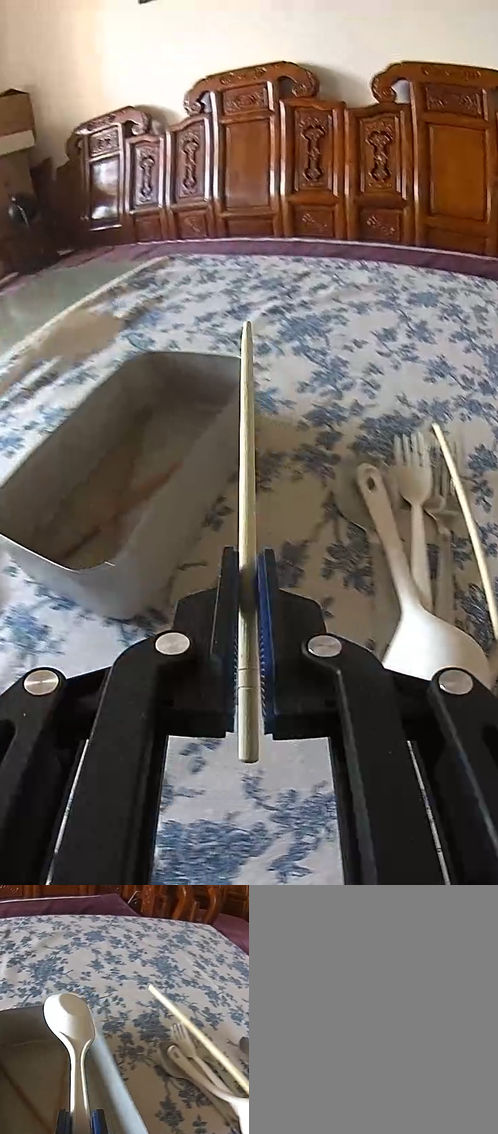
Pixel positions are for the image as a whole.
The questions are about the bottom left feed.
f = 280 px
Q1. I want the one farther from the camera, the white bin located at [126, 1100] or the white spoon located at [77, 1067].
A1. The white bin

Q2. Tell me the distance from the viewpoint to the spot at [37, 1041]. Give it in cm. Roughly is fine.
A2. 32 cm

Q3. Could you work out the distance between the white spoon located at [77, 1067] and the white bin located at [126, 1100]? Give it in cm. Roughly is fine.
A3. 11 cm

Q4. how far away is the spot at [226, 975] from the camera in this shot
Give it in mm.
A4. 584 mm

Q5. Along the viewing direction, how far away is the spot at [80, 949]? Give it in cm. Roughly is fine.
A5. 55 cm

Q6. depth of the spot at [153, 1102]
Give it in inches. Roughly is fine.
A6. 11 in

